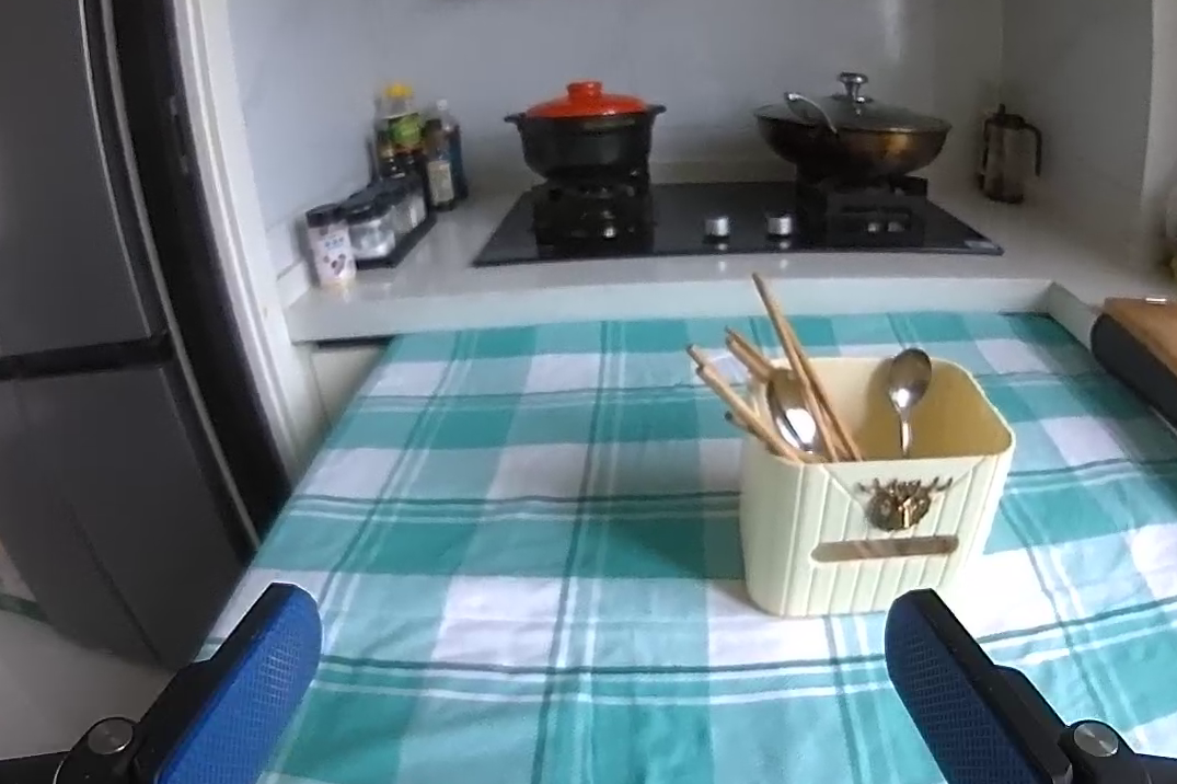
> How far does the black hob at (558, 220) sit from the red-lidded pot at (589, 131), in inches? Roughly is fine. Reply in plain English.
The Euclidean distance from the red-lidded pot at (589, 131) to the black hob at (558, 220) measures 6 in.
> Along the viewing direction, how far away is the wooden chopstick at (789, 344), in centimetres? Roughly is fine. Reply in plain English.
The distance from the camera to the wooden chopstick at (789, 344) is 43 cm.
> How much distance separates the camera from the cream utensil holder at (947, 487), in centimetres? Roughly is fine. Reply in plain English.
The z-distance from the camera to the cream utensil holder at (947, 487) is 35 cm.
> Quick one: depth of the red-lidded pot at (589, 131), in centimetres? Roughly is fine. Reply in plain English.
The red-lidded pot at (589, 131) has a depth from the camera of 94 cm.
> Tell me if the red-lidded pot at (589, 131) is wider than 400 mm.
no
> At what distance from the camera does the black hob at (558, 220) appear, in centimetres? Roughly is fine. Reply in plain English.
The black hob at (558, 220) lies at roughly 100 cm from the camera.
